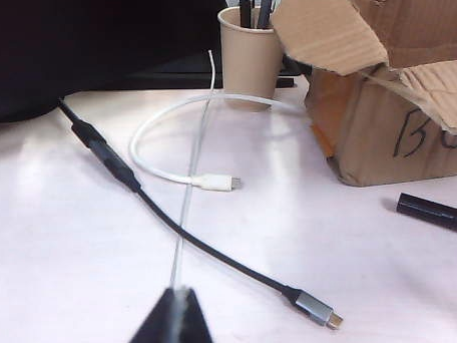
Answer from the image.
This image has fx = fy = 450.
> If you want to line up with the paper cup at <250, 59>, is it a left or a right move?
Right, judging by the image.
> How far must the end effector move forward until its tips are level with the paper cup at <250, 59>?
Something like 35.4 centimetres.
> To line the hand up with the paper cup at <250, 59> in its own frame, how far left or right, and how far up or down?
Go 2.9 centimetres right and 8.3 centimetres down.
